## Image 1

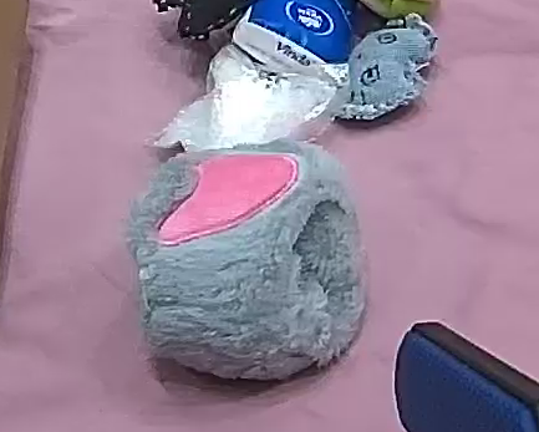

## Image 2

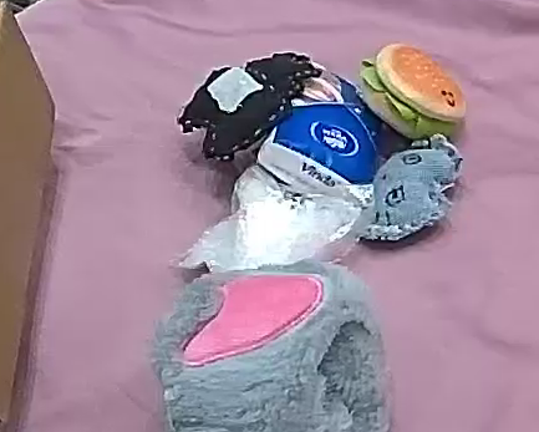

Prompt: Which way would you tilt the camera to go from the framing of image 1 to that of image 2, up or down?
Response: Up

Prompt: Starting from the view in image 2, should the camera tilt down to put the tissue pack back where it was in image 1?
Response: Yes

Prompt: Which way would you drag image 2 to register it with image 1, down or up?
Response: Up

